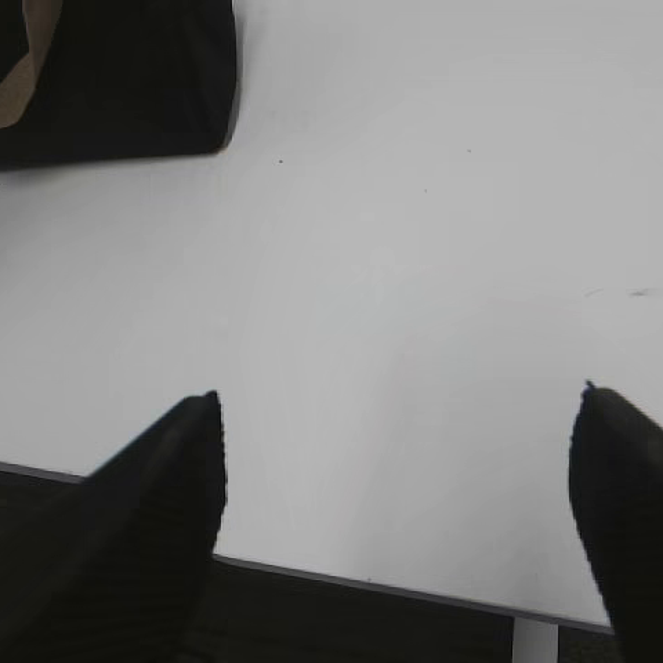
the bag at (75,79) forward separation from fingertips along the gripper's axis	31.7 cm.
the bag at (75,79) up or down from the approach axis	Up.
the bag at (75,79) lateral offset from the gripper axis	18.1 cm left.
